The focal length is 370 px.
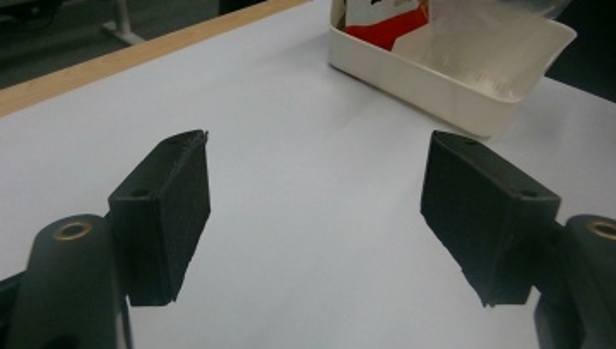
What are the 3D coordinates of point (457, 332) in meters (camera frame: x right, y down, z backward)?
(0.094, 0.100, -0.236)

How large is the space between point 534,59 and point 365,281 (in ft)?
1.145

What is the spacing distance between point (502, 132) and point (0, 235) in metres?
0.455

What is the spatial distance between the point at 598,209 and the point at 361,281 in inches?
9.70

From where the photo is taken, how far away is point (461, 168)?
9.2 centimetres

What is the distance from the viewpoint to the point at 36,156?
0.936 ft

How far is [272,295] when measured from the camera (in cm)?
23.3

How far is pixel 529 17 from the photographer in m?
0.405

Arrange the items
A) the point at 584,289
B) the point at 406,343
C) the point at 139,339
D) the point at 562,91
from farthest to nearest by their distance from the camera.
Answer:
the point at 562,91 → the point at 406,343 → the point at 139,339 → the point at 584,289

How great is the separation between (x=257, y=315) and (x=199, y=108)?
216 millimetres

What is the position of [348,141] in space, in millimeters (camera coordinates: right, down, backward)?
(38, -32, -356)

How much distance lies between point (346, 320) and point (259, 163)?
0.484 ft

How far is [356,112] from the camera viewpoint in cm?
39.4

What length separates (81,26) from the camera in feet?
5.843

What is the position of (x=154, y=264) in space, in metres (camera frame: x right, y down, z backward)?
(-0.030, 0.018, -0.072)

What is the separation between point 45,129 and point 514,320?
1.281 feet

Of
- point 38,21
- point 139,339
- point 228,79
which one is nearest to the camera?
point 139,339

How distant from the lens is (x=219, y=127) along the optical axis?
343 millimetres

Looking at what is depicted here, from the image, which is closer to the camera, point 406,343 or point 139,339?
point 139,339

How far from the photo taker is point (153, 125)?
33.0cm

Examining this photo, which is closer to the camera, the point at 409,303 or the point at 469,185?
the point at 469,185

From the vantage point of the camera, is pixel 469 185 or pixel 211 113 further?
pixel 211 113

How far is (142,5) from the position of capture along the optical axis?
6.733 feet
